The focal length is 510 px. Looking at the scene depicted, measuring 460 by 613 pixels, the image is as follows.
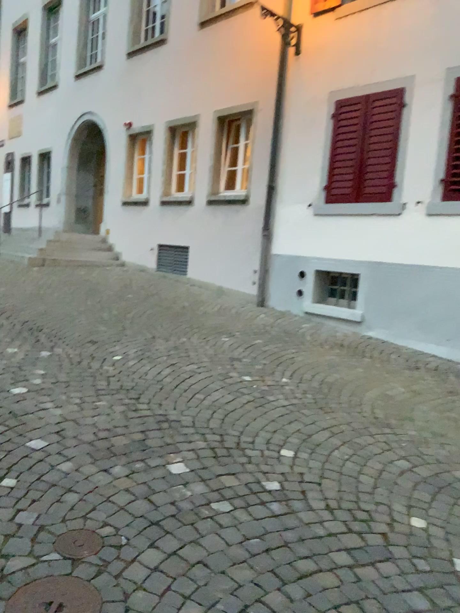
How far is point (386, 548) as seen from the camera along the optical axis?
221 cm

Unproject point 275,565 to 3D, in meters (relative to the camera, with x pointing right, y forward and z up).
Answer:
(0.18, 2.01, -1.05)

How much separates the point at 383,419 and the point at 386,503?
1.20 meters

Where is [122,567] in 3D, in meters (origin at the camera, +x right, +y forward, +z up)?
(-0.40, 1.89, -1.00)

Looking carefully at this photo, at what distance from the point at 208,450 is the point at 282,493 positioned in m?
0.55

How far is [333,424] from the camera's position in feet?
11.6

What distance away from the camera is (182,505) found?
232cm

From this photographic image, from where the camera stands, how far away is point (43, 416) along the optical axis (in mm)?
3029

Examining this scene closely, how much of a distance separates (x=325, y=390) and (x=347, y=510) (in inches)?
70.5

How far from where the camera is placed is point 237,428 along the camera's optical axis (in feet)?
10.8

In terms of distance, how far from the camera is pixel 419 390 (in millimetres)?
4434

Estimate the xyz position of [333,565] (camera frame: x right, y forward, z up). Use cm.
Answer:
(42, 205, -107)

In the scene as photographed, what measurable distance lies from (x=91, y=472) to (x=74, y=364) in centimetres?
174

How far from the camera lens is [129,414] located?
3.27 metres

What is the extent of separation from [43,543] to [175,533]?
516 mm

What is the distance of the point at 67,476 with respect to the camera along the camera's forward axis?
243 centimetres

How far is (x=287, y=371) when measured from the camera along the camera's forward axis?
15.2 feet
